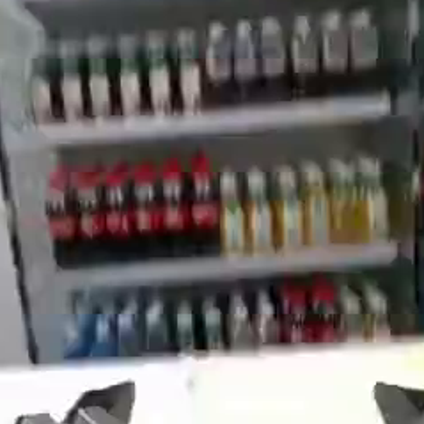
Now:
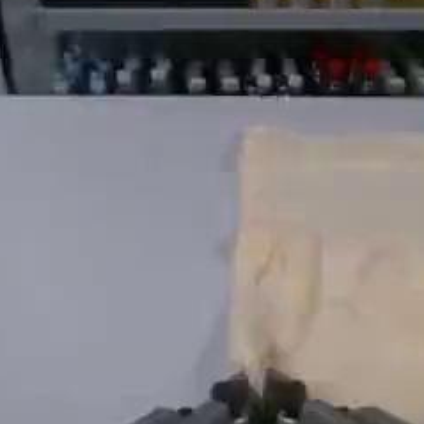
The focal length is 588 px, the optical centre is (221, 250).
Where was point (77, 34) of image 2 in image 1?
[85, 288]
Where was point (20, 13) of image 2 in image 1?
[39, 278]
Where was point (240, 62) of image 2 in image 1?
[221, 297]
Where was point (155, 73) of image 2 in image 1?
[150, 314]
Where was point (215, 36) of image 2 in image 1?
[200, 278]
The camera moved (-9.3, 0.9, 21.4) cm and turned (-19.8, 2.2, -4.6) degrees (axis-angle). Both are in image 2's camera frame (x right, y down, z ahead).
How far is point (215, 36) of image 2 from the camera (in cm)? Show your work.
In image 1: (200, 278)
Lens distortion: small
With the camera's turn undone = (200, 278) rotated by (19.8, -2.2, 4.6) degrees = (182, 67)
Parallax in x = 182 - 215 = -33 px
Pixels from centre = 182 - 221 = -39 px
Depth = (focal length · move right - pixels from centre · move ahead) / parallax = (588 · (-9.3) - (-39) · 21.4) / (-33) = (-5468.4 - (-834.6)) / (-33) = -4633.8 / (-33) = 140.4 cm
